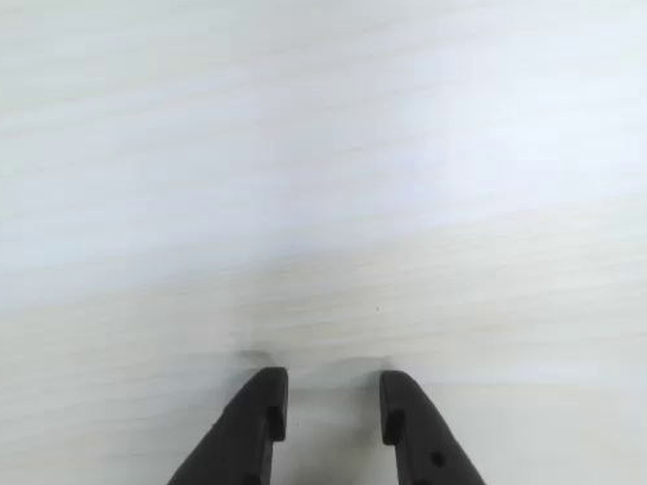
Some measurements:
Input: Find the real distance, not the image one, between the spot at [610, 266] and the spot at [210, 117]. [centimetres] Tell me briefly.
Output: That's roughly 11.3 cm.
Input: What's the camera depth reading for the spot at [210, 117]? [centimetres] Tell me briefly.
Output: About 12.1 cm.
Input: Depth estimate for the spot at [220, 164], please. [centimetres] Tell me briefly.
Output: Roughly 12.1 cm.
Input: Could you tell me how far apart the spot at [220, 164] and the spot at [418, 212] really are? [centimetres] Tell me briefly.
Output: The distance is about 5.5 cm.
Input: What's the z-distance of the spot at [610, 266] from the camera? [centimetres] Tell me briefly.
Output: Approximately 12.1 cm.
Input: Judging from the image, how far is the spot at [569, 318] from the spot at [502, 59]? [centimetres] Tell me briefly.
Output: Best guess: 7.0 cm.
